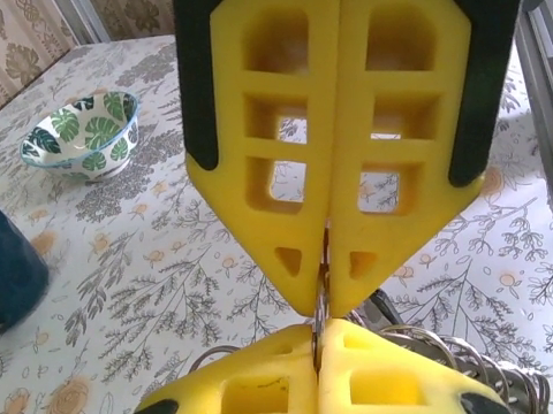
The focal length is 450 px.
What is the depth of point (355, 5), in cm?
6.6
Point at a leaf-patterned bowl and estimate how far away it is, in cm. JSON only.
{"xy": [84, 142], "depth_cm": 50.0}
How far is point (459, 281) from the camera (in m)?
0.30
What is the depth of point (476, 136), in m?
0.07
